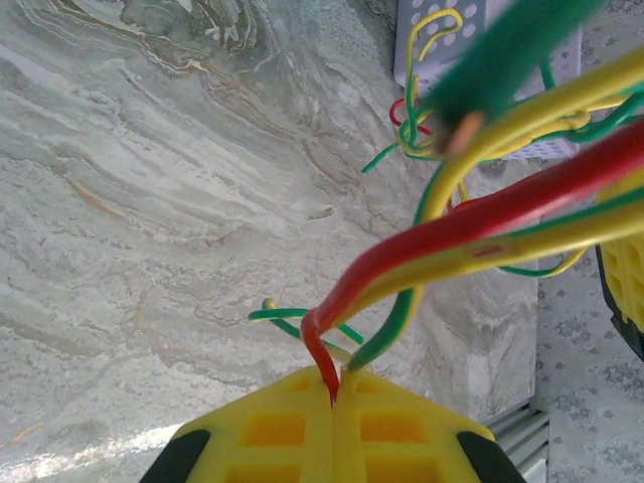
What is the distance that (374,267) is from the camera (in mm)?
65

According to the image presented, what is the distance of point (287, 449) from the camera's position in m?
0.058

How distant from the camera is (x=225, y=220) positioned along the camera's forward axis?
213 mm

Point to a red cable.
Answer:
(483, 216)

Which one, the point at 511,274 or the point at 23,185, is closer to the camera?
the point at 23,185

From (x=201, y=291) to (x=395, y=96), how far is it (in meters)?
0.228

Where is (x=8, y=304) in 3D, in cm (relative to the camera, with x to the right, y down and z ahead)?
(-11.9, 2.3, 14.6)

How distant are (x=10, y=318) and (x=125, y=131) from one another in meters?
0.088

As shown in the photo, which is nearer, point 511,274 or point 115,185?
point 115,185

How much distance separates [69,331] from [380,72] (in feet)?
0.895

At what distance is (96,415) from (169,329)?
45mm

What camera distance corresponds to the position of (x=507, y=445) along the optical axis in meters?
0.508

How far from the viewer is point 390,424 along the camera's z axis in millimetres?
71

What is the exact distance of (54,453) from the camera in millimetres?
156

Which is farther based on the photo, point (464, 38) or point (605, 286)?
point (464, 38)

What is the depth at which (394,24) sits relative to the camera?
328mm

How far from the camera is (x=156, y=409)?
7.28 inches

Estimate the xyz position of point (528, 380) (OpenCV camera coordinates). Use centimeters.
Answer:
(28.9, 19.9, 56.1)
